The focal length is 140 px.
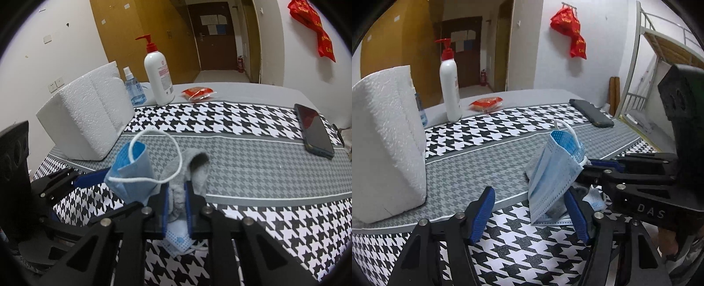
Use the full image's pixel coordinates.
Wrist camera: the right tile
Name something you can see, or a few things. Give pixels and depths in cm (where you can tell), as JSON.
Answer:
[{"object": "light blue face mask", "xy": [554, 175], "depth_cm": 11.7}, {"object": "white foam block", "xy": [384, 143]}, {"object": "white pump bottle", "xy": [450, 88], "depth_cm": 22.4}, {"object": "houndstooth tablecloth", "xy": [505, 136], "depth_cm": 25.0}]

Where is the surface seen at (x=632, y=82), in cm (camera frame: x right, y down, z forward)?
(165.8, -113.9, 147.8)

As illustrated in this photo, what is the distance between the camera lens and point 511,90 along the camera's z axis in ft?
5.999

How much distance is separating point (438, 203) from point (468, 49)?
3.848 m

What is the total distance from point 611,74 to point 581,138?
83.85 inches

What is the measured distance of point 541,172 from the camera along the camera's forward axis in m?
0.134

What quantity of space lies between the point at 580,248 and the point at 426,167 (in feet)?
0.801

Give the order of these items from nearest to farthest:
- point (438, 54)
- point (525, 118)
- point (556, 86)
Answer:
point (525, 118)
point (556, 86)
point (438, 54)

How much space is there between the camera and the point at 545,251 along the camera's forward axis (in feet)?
0.367

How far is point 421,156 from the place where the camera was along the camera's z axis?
160 millimetres

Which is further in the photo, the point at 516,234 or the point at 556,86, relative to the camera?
the point at 556,86

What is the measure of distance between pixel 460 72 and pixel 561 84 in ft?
9.561

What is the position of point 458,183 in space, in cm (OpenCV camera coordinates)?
(-9.7, 4.1, 16.4)

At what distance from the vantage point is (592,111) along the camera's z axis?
36.7 centimetres

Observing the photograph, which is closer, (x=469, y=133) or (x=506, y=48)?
(x=469, y=133)

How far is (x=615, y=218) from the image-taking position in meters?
0.138

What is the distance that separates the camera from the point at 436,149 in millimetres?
208

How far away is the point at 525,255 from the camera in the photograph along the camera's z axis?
10.8cm
